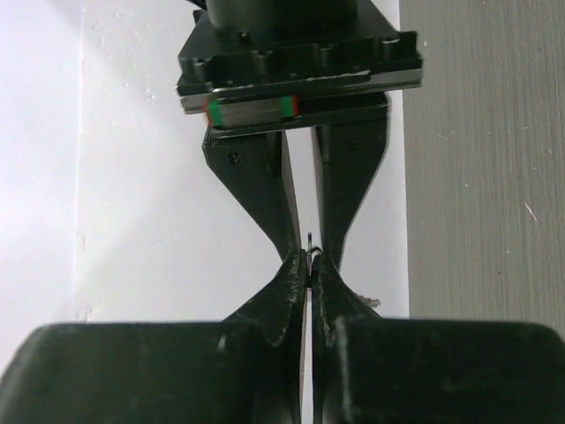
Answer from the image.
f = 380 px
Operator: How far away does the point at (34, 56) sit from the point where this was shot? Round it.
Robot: 69 cm from the camera.
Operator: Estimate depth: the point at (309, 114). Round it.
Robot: That's 12 cm.
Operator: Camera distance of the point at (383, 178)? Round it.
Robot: Approximately 70 cm.
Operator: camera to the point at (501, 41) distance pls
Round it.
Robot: That's 39 cm.
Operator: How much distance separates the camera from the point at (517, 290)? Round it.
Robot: Around 37 cm.
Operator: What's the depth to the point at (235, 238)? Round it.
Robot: Maybe 69 cm.
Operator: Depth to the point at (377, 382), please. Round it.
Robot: Roughly 3 cm.
